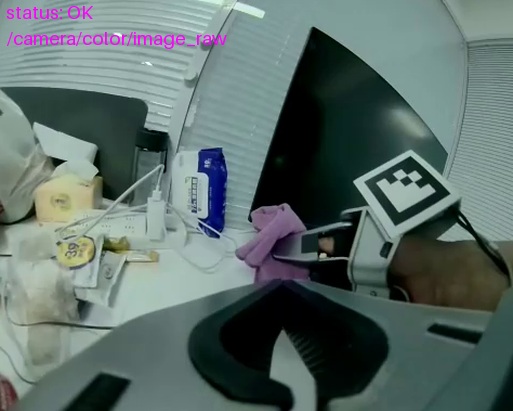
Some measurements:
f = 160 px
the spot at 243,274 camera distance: 0.308 m.
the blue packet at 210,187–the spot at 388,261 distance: 0.322 m.
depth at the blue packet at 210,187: 0.339 m.
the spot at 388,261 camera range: 0.086 m.
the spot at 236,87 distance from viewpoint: 0.350 m.
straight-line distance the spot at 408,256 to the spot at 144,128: 0.433 m.
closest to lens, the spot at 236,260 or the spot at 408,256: The spot at 408,256.
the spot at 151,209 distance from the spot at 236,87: 0.327 m.
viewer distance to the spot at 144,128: 0.282 m.
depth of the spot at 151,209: 0.256 m.
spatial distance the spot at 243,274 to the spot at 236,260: 0.038 m.
